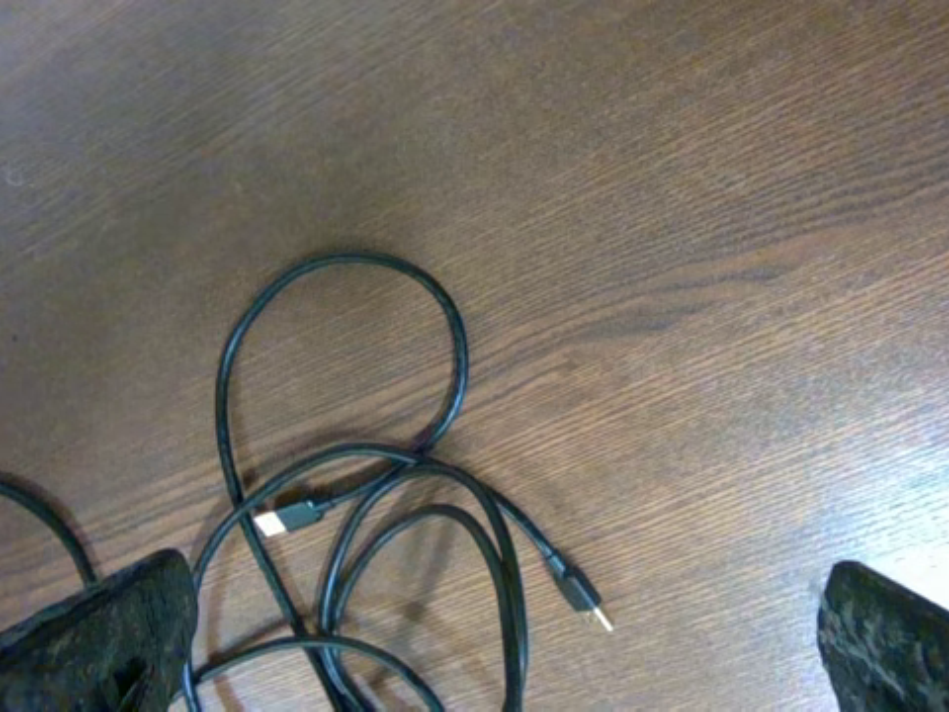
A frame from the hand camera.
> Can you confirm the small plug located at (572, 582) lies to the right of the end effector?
Yes
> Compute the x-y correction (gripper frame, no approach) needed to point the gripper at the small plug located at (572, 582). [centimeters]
You'd move 2.5 centimeters right and 13.7 centimeters down.
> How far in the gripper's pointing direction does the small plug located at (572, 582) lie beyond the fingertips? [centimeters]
14.4 centimeters ahead.
